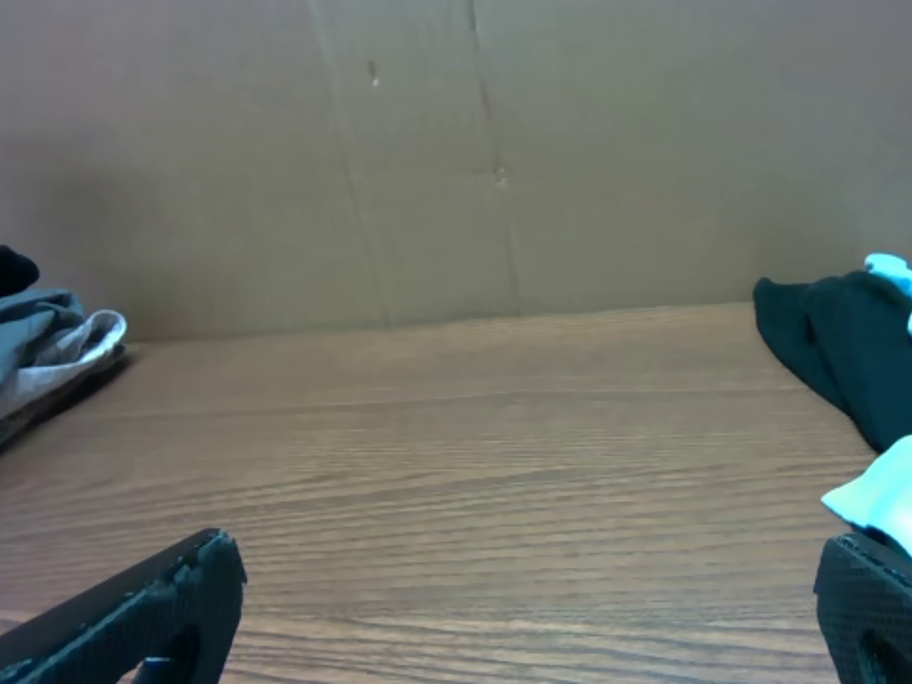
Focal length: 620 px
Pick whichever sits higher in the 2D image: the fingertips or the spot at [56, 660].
the fingertips
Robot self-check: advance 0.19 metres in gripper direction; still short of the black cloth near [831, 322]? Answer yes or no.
yes
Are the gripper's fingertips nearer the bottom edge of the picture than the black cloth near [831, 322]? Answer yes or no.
yes
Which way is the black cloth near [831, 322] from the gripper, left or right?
right
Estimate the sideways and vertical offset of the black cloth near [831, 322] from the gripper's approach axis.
0.231 metres to the right; 0.113 metres down
